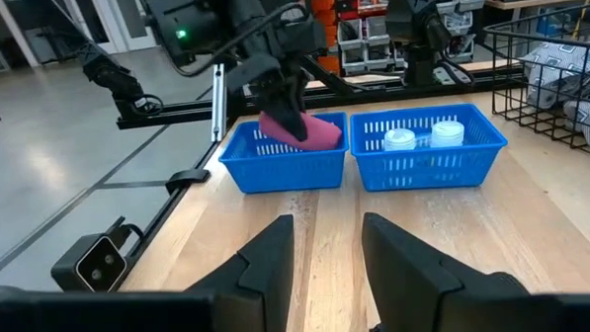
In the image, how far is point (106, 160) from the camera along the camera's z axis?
2.715m

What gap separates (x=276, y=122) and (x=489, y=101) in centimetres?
37.6

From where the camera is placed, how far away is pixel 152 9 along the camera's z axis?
1.129 feet

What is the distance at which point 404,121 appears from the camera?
1.361 ft

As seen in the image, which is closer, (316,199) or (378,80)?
(316,199)

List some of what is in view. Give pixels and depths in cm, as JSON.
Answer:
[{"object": "tube", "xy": [321, 134], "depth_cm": 38.5}, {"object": "white bottles", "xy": [398, 140], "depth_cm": 34.7}]

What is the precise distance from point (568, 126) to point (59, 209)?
2.607 meters

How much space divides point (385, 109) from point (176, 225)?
396mm

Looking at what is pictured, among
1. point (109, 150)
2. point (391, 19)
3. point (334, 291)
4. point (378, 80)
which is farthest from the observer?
point (109, 150)

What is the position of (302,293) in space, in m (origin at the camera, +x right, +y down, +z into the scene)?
(0.007, 0.107, 0.264)

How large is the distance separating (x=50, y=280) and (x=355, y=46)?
2.208 meters

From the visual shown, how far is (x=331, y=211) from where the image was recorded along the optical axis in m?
0.350

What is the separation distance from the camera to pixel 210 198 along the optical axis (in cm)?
41.3

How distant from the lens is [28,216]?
2120 mm

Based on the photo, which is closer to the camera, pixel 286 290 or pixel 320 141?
pixel 286 290

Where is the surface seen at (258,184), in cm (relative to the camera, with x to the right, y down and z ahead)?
(-4.4, 2.2, 39.0)

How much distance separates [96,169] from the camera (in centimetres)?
259.2

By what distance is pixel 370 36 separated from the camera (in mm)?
2178
